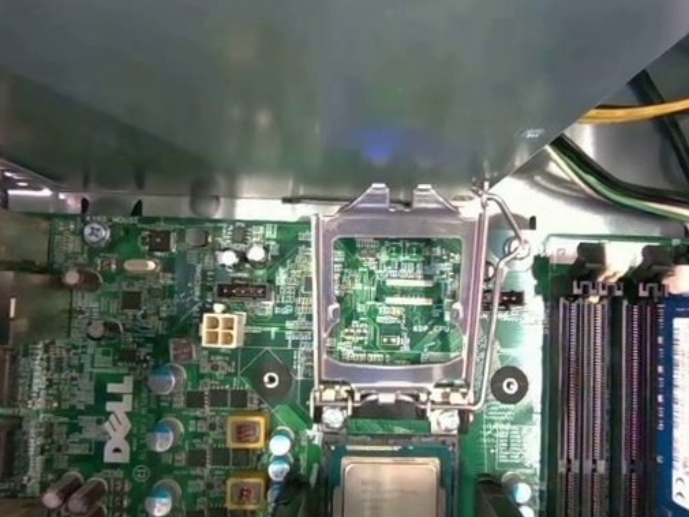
What distance is there between the cpu at column 389, row 509 and the green board at column 131, row 348? I need it in m. Round it. -> 0.09 m
What's the depth to the spot at column 633, row 358? I need it in m. Round it. -> 0.16 m
Find the depth of the green board at column 131, row 348. I need it in m. Round it. -> 0.17 m
Work out how far the cpu at column 389, row 509 is from the camera's viewpoint. I need it in m. Round it. -> 0.16 m
Find the depth of the spot at column 459, row 303. I need it in m. Round it. -> 0.16 m
How far is the spot at column 178, row 486 from where the picture was taken? I need it in m. Round it. -> 0.16 m
Can you tell me which is farther away, the spot at column 441, row 438 or the spot at column 384, row 117? -> The spot at column 441, row 438
What depth does the camera see the spot at column 213, row 100 at? I need it in m. Round it. -> 0.10 m
